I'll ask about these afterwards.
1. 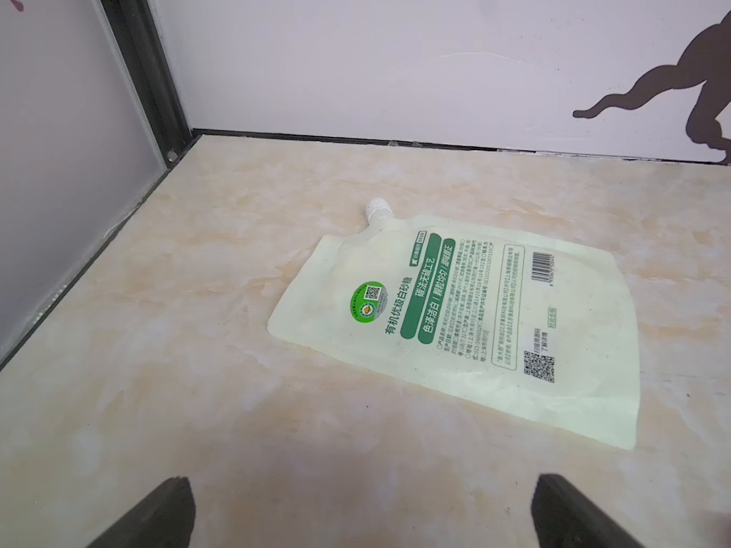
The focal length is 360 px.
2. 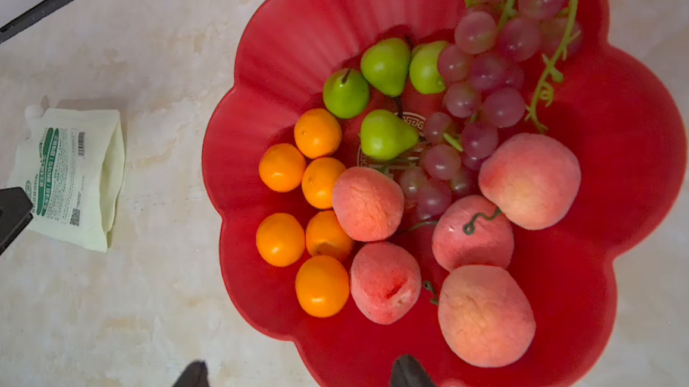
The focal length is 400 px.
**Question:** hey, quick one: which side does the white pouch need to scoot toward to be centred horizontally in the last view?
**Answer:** right

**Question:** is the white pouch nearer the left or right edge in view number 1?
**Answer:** right

